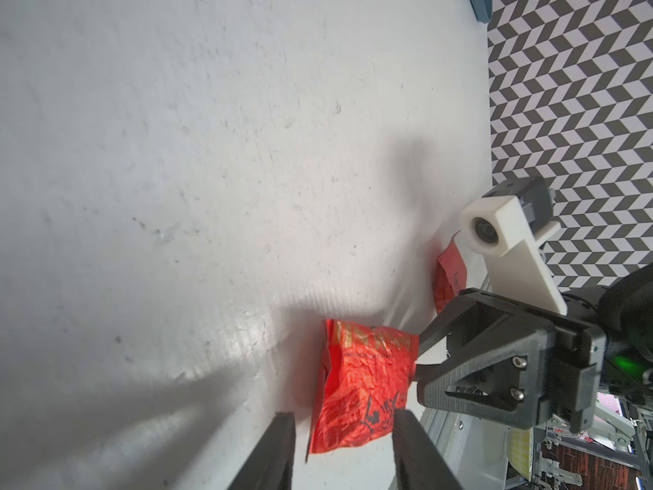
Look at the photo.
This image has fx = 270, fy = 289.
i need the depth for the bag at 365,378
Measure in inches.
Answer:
roughly 5.2 in
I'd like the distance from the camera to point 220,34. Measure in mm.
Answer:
roughly 100 mm
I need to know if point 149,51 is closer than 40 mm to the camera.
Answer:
no
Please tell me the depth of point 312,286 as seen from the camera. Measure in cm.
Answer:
roughly 13.4 cm
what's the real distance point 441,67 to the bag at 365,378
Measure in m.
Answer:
roughly 0.311 m
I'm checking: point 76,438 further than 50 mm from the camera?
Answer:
yes
